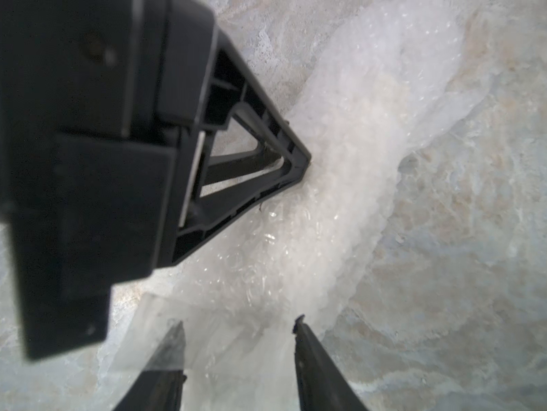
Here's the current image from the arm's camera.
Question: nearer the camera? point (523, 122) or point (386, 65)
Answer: point (386, 65)

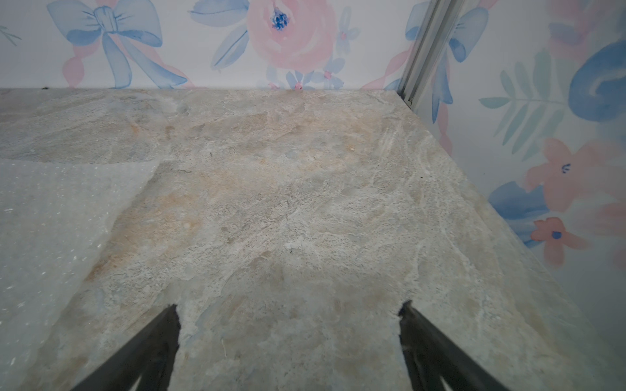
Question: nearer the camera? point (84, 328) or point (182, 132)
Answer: point (84, 328)

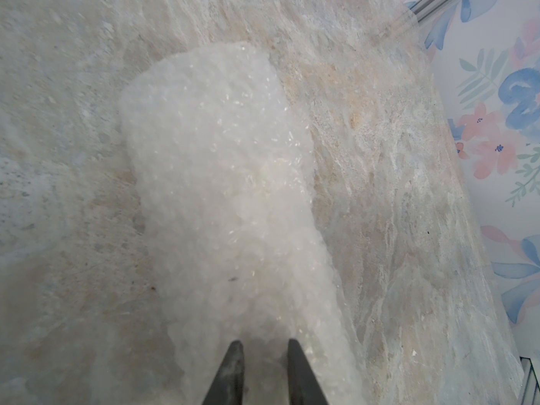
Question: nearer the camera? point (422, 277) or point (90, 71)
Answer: point (90, 71)

